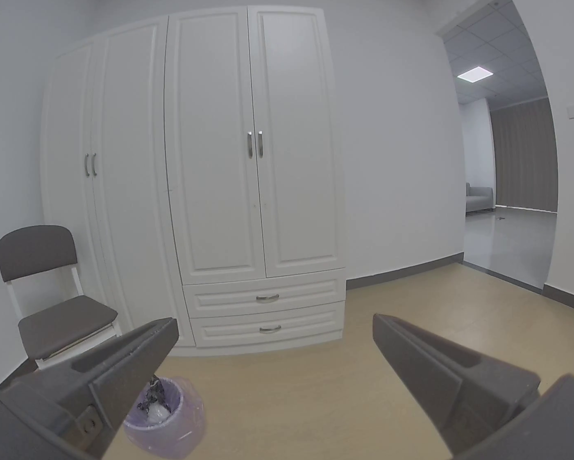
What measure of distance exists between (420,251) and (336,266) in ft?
4.15

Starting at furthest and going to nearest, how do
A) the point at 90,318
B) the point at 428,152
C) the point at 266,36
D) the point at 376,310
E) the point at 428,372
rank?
the point at 428,152 > the point at 376,310 > the point at 266,36 > the point at 90,318 > the point at 428,372

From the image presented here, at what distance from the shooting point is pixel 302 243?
983mm

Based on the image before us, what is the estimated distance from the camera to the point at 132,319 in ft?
2.97

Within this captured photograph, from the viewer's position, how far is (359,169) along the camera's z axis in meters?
1.55

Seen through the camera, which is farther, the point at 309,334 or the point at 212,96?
the point at 309,334

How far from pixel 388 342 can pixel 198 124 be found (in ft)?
3.17

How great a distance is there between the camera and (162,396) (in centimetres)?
55.8

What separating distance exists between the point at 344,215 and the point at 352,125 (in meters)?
0.89

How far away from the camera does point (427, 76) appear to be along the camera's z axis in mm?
1505

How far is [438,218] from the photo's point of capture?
1.79m

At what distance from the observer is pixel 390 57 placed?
141.3cm

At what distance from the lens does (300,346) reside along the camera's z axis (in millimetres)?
1105

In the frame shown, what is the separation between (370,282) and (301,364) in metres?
1.02

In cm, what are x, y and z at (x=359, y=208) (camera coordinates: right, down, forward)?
(56.5, -16.3, 161.0)

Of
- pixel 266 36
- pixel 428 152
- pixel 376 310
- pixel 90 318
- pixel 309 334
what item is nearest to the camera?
pixel 90 318

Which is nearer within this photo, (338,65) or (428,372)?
(428,372)

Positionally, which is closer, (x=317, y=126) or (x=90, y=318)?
(x=90, y=318)

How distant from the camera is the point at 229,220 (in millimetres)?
904

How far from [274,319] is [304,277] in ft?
0.88

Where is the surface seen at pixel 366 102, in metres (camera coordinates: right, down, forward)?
(0.638, -0.980, 1.455)

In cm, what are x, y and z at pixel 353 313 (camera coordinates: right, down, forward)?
(45.8, 57.0, 138.7)

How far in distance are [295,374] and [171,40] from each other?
5.536ft
